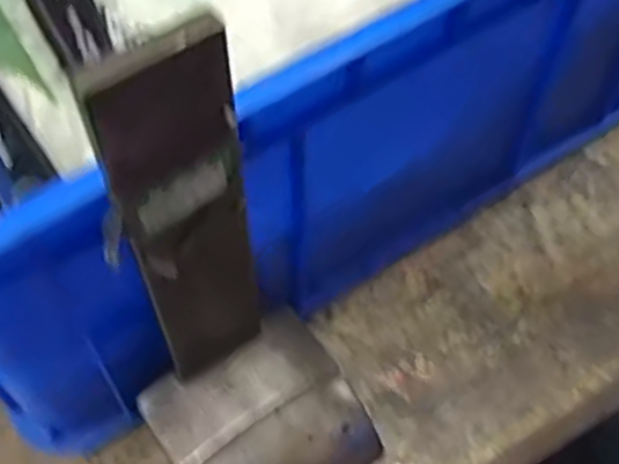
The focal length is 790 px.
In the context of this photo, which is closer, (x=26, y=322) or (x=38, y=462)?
(x=26, y=322)

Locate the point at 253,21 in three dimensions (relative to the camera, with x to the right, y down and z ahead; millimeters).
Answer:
(-31, -116, 439)

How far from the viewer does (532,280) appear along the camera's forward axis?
490 mm

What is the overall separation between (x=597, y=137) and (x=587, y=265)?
0.363 feet

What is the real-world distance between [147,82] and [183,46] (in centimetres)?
1.5

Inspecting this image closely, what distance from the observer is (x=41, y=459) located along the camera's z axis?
1.405 ft

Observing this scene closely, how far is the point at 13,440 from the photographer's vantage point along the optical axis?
0.434m

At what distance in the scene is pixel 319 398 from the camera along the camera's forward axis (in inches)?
16.09

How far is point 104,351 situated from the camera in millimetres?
368

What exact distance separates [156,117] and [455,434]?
271 mm

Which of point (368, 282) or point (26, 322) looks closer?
point (26, 322)

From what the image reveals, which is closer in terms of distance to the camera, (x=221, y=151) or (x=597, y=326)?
(x=221, y=151)

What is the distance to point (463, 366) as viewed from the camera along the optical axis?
1.510ft

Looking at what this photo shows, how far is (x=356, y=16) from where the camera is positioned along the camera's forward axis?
0.443 metres

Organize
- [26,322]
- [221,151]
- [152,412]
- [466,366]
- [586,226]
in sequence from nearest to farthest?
[221,151] < [26,322] < [152,412] < [466,366] < [586,226]

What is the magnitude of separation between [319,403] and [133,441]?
0.363ft

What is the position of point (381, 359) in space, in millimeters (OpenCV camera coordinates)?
(42, 75, 463)

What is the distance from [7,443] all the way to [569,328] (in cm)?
33.2

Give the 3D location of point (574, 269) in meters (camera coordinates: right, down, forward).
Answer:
(0.164, 0.023, 0.496)

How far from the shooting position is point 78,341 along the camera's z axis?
0.353m

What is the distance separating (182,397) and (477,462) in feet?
0.538

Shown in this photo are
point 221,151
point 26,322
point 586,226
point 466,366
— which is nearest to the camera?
point 221,151

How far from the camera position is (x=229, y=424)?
1.284 ft
